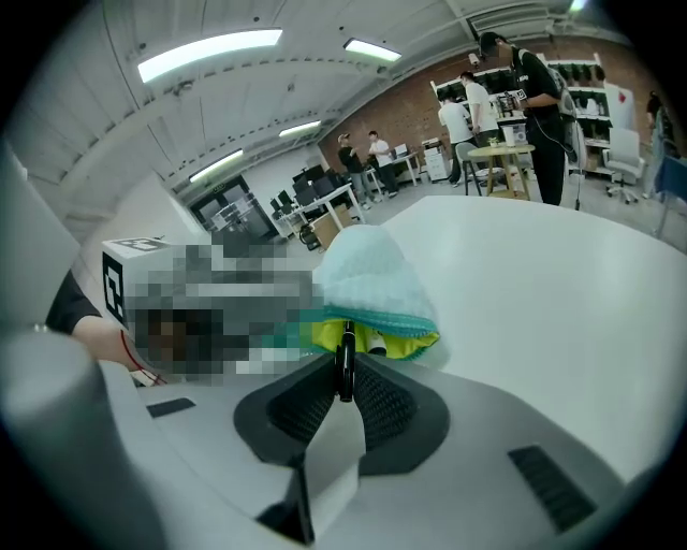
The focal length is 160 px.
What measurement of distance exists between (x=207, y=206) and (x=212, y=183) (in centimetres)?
116.9

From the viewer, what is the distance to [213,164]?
7.352 feet

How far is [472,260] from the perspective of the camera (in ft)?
0.60

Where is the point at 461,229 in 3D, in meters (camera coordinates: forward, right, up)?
(0.242, 0.201, 0.078)

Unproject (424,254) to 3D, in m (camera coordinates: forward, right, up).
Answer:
(0.241, 0.126, 0.032)

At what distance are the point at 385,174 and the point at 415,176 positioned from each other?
0.85 metres

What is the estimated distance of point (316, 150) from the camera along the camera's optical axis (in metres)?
5.02

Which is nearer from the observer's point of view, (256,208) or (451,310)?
(451,310)

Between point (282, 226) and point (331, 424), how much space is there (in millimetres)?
5808

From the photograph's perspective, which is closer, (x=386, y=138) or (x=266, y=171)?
(x=386, y=138)

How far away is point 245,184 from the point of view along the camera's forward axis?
13.996ft

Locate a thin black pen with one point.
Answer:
(344, 363)

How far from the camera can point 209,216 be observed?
3.93 m

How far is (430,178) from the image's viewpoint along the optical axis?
3149 mm

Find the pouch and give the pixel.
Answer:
(371, 279)

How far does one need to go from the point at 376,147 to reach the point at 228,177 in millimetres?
3867

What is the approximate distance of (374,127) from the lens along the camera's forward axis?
3.52 metres

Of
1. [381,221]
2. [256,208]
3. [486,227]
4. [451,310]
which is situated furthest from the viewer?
[256,208]

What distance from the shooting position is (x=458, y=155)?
4.330 feet
